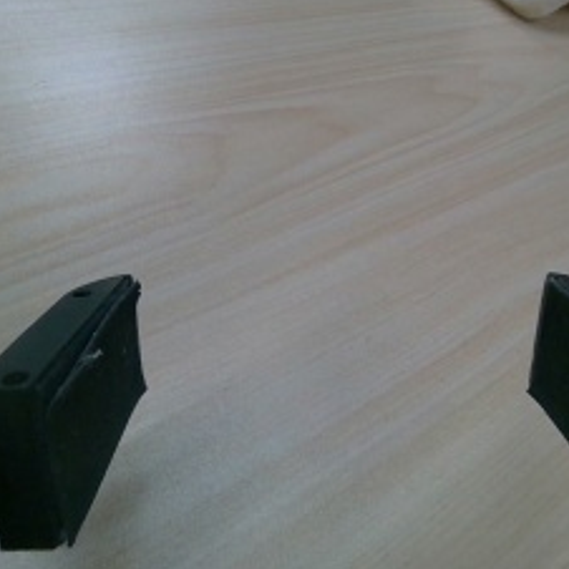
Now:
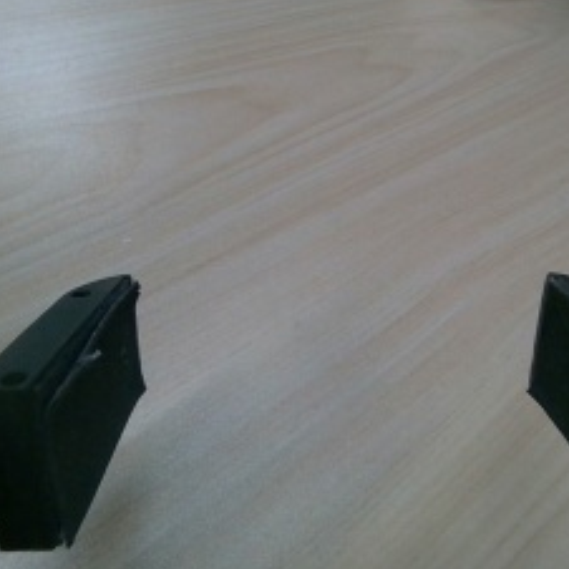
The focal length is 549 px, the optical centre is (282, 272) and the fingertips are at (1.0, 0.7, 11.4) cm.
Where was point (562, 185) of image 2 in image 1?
out of view
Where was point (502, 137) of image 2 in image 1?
[565, 171]
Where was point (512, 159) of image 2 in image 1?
out of view
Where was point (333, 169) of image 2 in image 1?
[401, 193]
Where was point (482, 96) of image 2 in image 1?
[545, 130]
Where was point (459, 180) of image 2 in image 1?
[523, 210]
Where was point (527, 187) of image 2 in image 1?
out of view
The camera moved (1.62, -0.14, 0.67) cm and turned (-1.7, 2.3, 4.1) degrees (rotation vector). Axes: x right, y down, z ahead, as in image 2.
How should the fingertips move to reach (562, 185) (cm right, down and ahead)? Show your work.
Match in image 1: out of view, so can't triangulate
Depth ~ 22.7 cm
Right of the camera = (x - centre x) * depth / focal length = (562 - 282) * 22.7 / 549 = 11.6 cm
Down from the camera = (y - centre y) * depth / focal length = (185 - 272) * 22.7 / 549 = -3.6 cm
From the fingertips = (right, down, depth) - fingertips = (11.6, -3.6, 22.7) - (1.0, 0.7, 11.4) = (10.6, -4.3, 11.3) cm
Is that point where the fingertips would close? no
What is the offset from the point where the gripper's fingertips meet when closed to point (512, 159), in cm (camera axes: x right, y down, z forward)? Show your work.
Match in image 1: out of view, so can't triangulate
Depth ~ 23.1 cm
Right of the camera = (x - centre x) * depth / focal length = (512 - 282) * 23.1 / 549 = 9.7 cm
Down from the camera = (y - centre y) * depth / focal length = (159 - 272) * 23.1 / 549 = -4.8 cm
From the fingertips = (right, down, depth) - fingertips = (9.7, -4.8, 23.1) - (1.0, 0.7, 11.4) = (8.7, -5.5, 11.7) cm
Is that point where the fingertips would close? no
